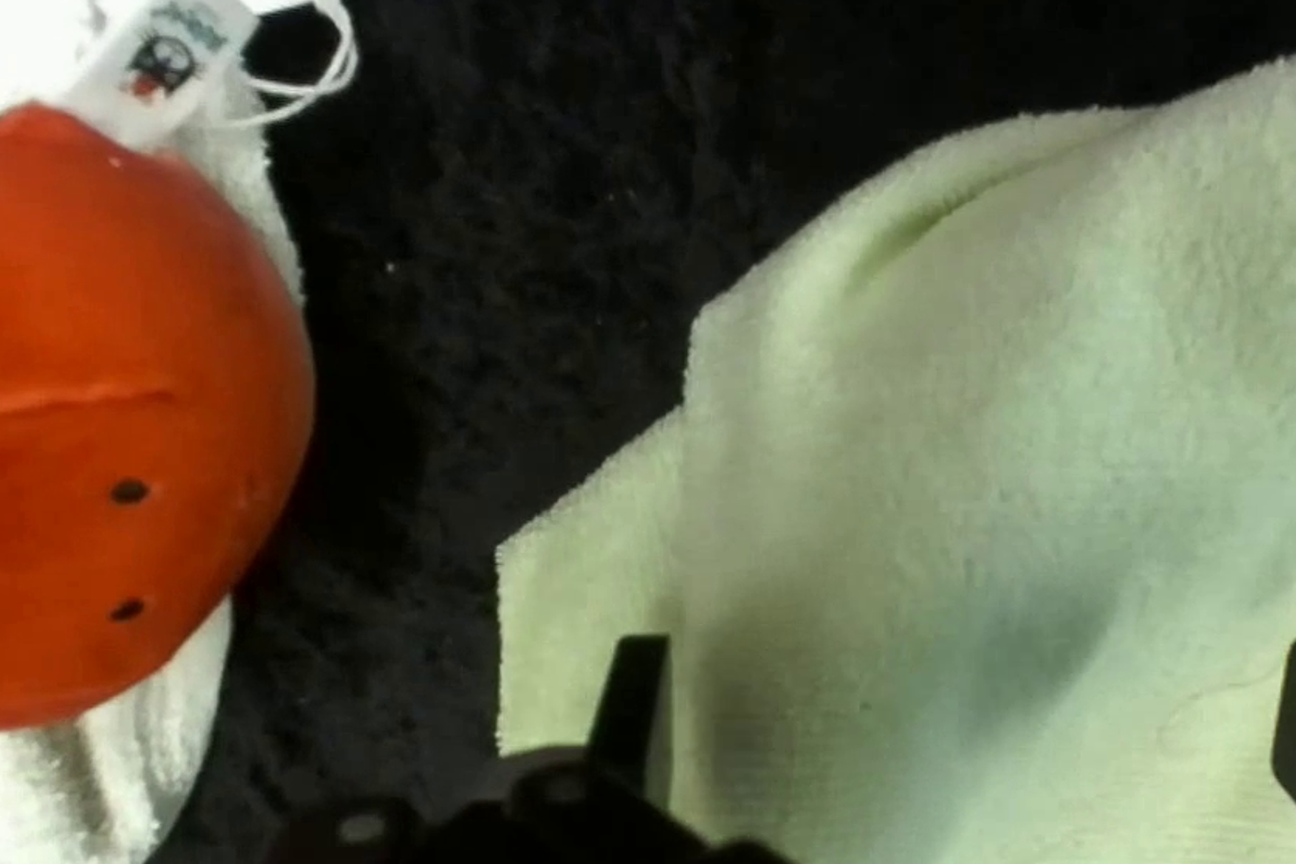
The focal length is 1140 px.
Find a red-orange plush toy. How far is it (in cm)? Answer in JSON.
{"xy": [19, 421], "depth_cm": 12.8}
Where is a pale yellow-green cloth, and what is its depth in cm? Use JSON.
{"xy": [1132, 344], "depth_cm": 16.7}
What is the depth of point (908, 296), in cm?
17.3
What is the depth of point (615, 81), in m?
0.203
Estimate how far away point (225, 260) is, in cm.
15.2
